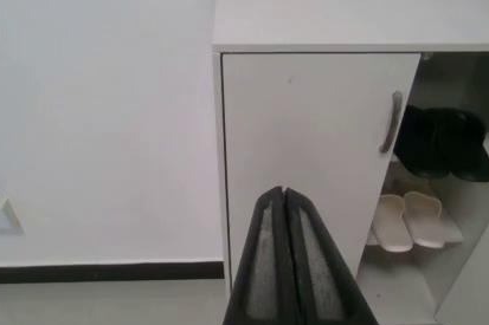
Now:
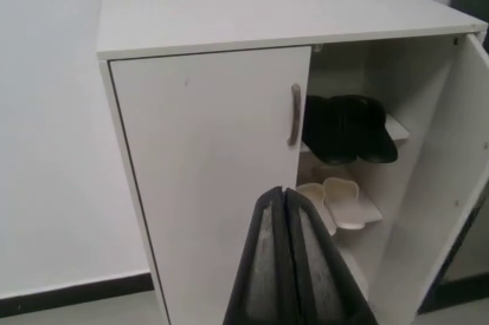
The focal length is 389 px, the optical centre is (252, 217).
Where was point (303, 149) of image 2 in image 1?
[393, 159]
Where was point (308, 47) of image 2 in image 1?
[417, 55]
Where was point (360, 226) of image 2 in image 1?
[438, 245]
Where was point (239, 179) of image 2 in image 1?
[325, 180]
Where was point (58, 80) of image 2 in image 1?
[163, 69]
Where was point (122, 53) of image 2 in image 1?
[235, 47]
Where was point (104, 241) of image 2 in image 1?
[180, 225]
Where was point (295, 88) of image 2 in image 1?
[397, 95]
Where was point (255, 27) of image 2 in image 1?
[364, 31]
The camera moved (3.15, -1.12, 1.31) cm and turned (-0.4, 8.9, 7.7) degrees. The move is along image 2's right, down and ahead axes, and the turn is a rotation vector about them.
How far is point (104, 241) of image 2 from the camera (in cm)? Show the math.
Same point in image 1: (180, 225)
Lens distortion: small
With the camera's turn undone = (180, 225) rotated by (0.4, -8.9, -7.7) degrees = (117, 237)
Disparity in x = 117 − 104 = 13 px
Pixels from centre = 117 − 252 = -135 px
Depth = (focal length × move right − pixels from centre × move ahead) / disparity = (389 × 3.15 − (-135) × 1.31) / 13 = (1225.35 − (-176.85)) / 13 = 1402.2 / 13 = 107.9 cm
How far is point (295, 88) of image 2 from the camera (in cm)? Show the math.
Same point in image 1: (397, 95)
Lens distortion: small
With the camera's turn undone = (397, 95) rotated by (0.4, -8.9, -7.7) degrees = (315, 83)
Disparity in x = 315 − 295 = 20 px
Pixels from centre = 315 − 252 = 63 px
Depth = (focal length × move right − pixels from centre × move ahead) / disparity = (389 × 3.15 − 63 × 1.31) / 20 = (1225.35 − 82.53) / 20 = 1142.82 / 20 = 57.1 cm
